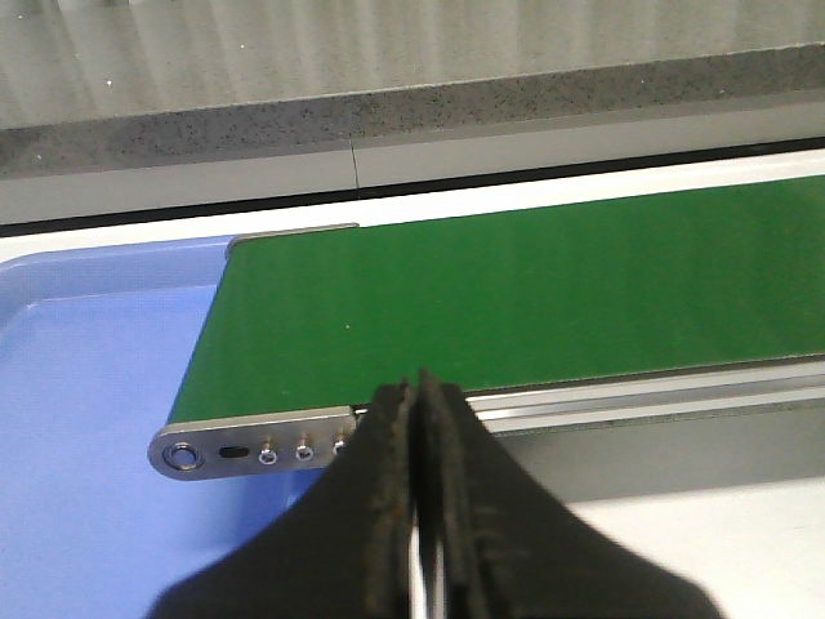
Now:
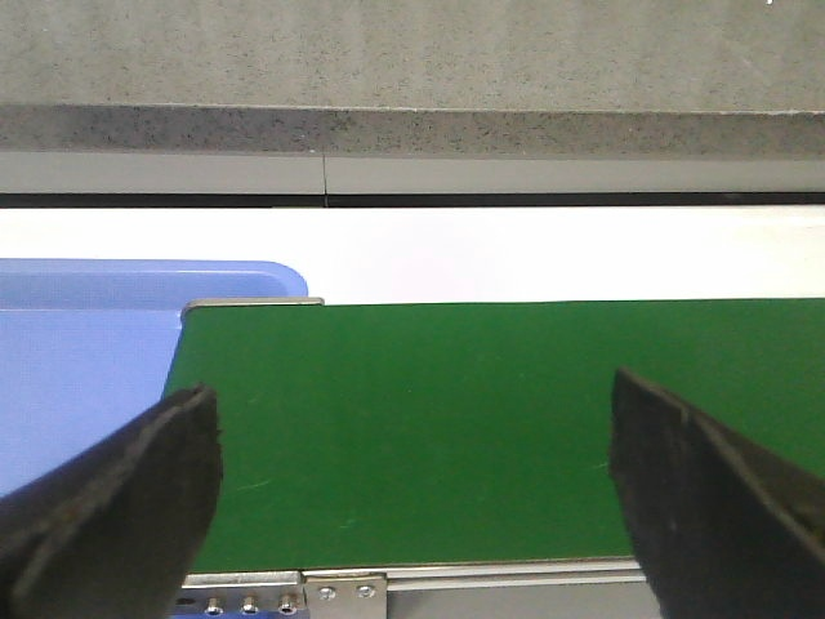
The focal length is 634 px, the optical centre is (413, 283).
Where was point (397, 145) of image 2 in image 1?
[420, 124]
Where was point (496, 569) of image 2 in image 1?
[555, 393]
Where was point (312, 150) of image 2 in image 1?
[341, 138]
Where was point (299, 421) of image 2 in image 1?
[343, 305]
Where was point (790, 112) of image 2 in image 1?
[797, 45]
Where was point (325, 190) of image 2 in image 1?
[357, 184]
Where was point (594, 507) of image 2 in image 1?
[652, 337]
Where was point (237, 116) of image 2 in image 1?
[270, 111]
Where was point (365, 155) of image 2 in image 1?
[391, 139]
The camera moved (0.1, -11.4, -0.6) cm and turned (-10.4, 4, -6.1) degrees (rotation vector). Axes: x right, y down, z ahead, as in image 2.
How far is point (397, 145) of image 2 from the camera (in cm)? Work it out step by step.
In image 1: (420, 124)
Lens distortion: small
With the camera's turn undone = (420, 124) rotated by (10.4, -4, 6.1) degrees = (399, -6)
Disparity in y = -6 - 145 = -151 px
Pixels from centre = -6 - 283 = -289 px
Depth = (focal length * move down - pixels from centre * move ahead) / disparity = (634 * (-11.4) - (-289) * (-0.6)) / (-151) = (-7227.6 - 173.4) / (-151) = -7401 / (-151) = 49.0 cm
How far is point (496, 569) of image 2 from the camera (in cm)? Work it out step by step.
In image 1: (555, 393)
Lens distortion: small
With the camera's turn undone = (555, 393) rotated by (10.4, -4, 6.1) degrees = (501, 288)
Disparity in y = 288 - 569 = -281 px
Pixels from centre = 288 - 283 = 5 px
Depth = (focal length * move down - pixels from centre * move ahead) / disparity = (634 * (-11.4) - 5 * (-0.6)) / (-281) = (-7227.6 - (-3)) / (-281) = -7224.6 / (-281) = 25.7 cm
